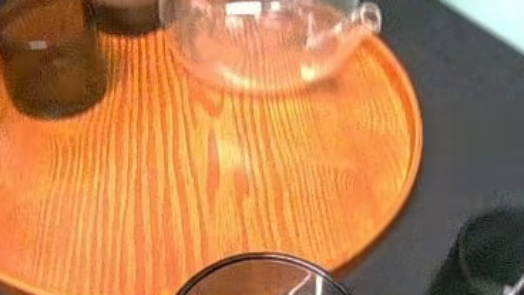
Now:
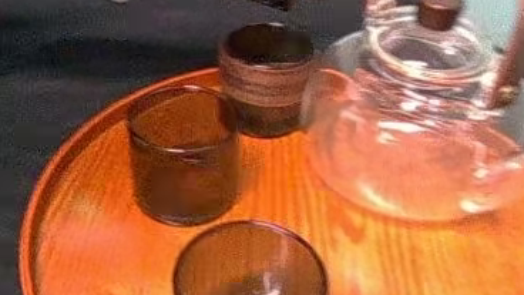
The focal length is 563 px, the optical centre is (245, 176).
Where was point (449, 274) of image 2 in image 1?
[294, 133]
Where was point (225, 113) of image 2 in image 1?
[83, 12]
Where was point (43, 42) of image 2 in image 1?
out of view
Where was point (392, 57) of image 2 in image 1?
out of view
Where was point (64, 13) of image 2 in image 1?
out of view
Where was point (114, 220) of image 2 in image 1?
out of view
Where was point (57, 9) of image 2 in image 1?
out of view
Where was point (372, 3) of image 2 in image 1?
out of view
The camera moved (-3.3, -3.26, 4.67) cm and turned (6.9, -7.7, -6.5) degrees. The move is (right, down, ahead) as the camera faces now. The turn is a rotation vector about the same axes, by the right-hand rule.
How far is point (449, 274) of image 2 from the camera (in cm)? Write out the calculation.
In image 1: (294, 133)
Lens distortion: small
With the camera's turn undone = (294, 133) rotated by (-6.9, 7.7, 6.5) degrees = (372, 211)
Shift in x = 372 − 449 = -77 px
Pixels from centre = 372 − 245 = 127 px
Depth = (focal length × move right − pixels from centre × move ahead) / shift = (563 × (-3.3) − 127 × 4.67) / (-77) = (-1857.9 − 593.09) / (-77) = -2450.99 / (-77) = 31.8 cm
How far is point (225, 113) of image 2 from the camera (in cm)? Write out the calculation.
In image 1: (83, 12)
Lens distortion: small
With the camera's turn undone = (83, 12) rotated by (-6.9, 7.7, 6.5) degrees = (180, 75)
Shift in x = 180 − 225 = -45 px
Pixels from centre = 180 − 245 = -65 px
Depth = (focal length × move right − pixels from centre × move ahead) / shift = (563 × (-3.3) − (-65) × 4.67) / (-45) = (-1857.9 − (-303.55)) / (-45) = -1554.35 / (-45) = 34.5 cm
